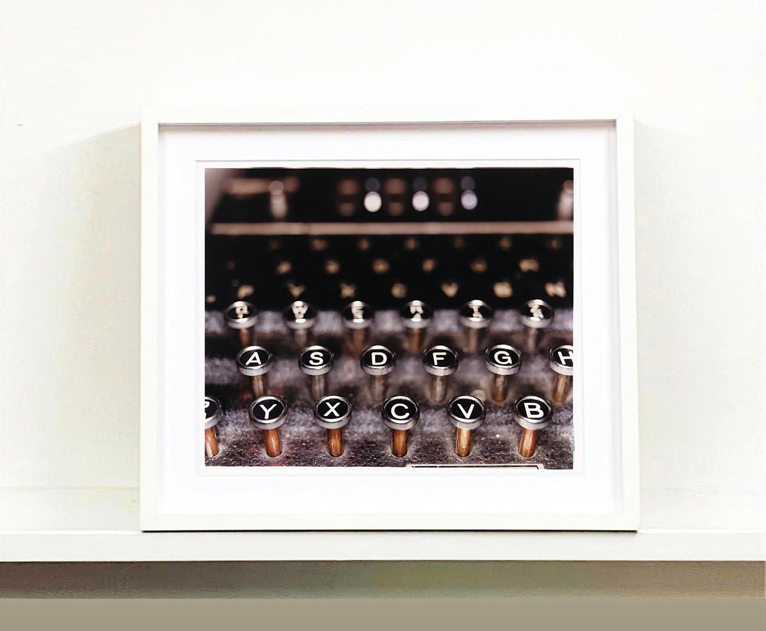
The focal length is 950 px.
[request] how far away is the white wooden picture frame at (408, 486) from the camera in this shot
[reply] 95.9 centimeters, roughly.
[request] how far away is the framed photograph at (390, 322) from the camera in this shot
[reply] 99.2 centimeters, roughly.
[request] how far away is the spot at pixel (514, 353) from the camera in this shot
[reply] 98.3 centimeters, roughly.
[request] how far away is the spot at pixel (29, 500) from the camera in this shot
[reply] 99.8 centimeters, roughly.
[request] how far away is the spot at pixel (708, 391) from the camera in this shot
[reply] 99.6 centimeters, roughly.
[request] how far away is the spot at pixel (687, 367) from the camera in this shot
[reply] 99.6 centimeters, roughly.
